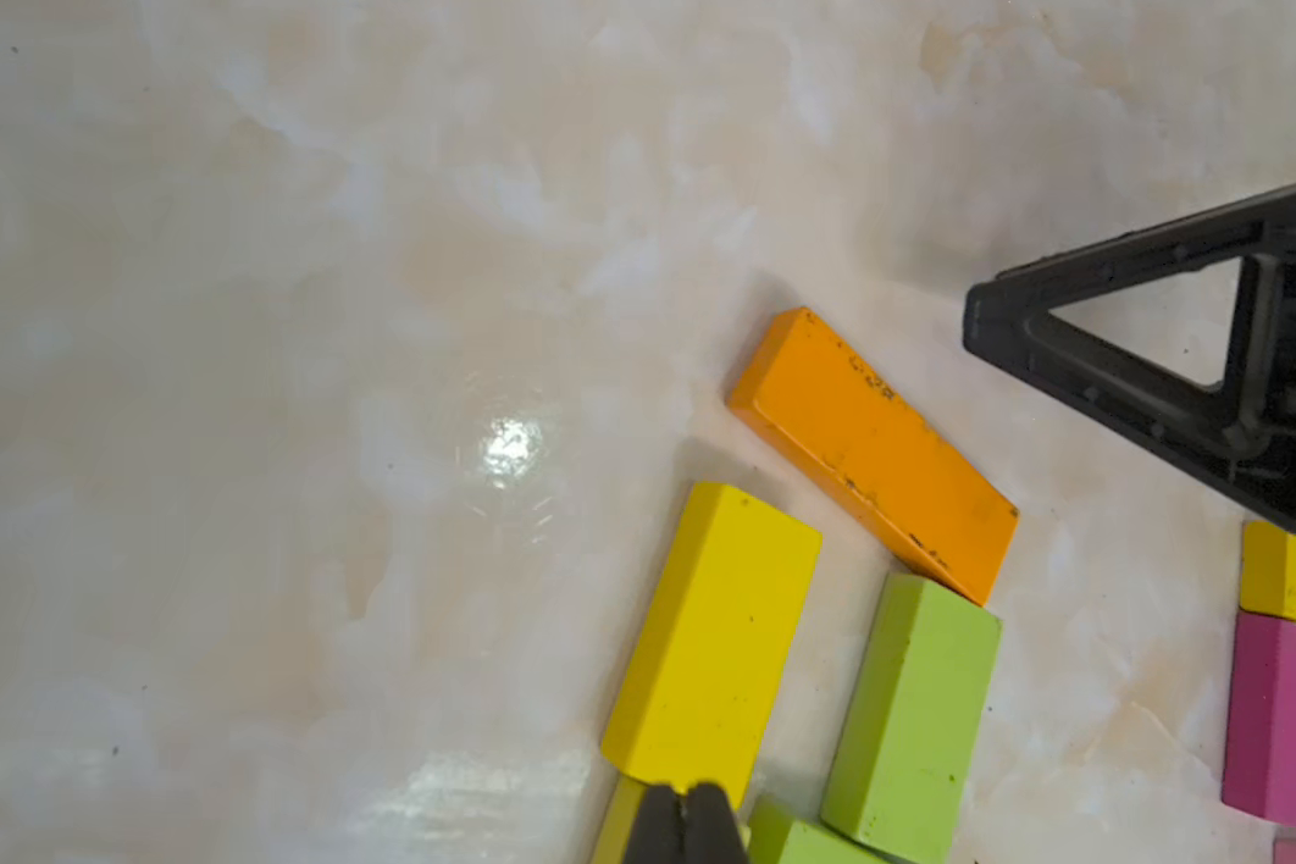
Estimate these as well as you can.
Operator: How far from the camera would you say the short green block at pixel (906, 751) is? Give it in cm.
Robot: 19.6 cm
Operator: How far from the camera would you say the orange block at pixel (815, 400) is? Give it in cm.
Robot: 19.4 cm
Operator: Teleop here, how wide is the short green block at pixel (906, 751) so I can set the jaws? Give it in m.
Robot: 0.033 m
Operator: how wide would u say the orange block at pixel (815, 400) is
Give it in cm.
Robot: 3.1 cm
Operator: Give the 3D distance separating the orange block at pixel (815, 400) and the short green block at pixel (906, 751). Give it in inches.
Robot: 3.2 in
